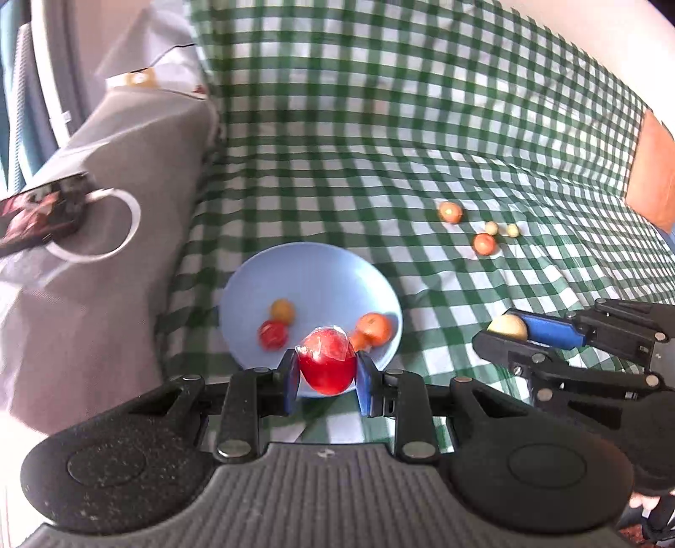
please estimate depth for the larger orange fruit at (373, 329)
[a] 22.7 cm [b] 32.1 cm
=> [b]
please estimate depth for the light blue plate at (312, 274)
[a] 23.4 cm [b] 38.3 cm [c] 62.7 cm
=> [b]
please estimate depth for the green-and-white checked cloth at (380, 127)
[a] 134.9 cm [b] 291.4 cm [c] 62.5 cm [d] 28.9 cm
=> [c]
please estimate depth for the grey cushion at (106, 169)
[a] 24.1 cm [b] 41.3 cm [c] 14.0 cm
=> [a]
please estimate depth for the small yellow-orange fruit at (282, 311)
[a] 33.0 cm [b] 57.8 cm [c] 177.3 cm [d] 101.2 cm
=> [a]
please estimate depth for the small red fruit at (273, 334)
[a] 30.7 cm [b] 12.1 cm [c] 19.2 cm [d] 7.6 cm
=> [a]
